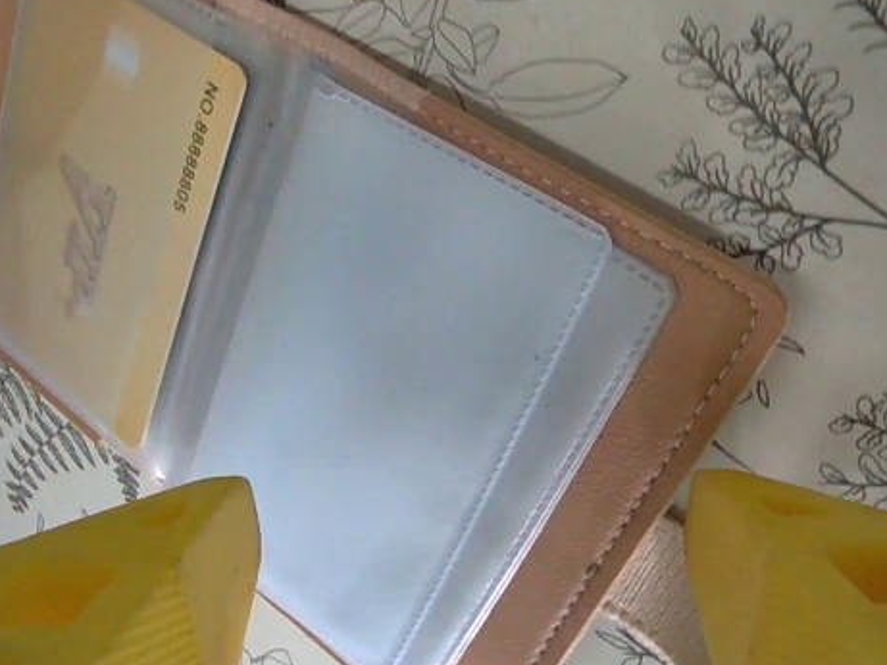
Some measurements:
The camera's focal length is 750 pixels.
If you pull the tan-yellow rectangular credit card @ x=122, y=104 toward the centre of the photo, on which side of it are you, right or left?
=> right
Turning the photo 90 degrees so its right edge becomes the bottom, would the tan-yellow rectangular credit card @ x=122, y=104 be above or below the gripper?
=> above
